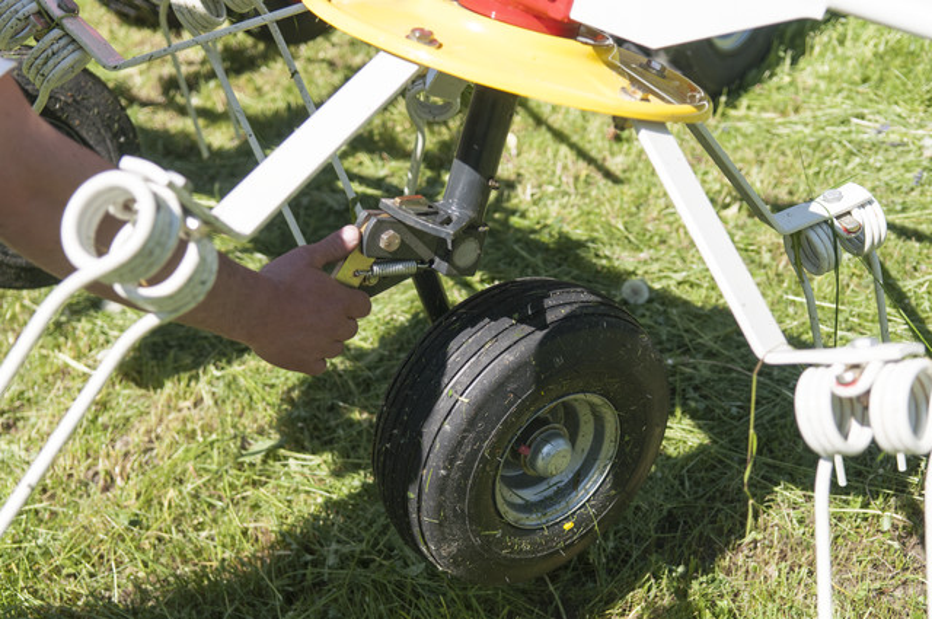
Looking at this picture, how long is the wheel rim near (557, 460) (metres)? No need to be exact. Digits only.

0.2

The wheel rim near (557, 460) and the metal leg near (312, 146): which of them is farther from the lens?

wheel rim

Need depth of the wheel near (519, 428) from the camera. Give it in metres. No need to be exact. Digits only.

1.6

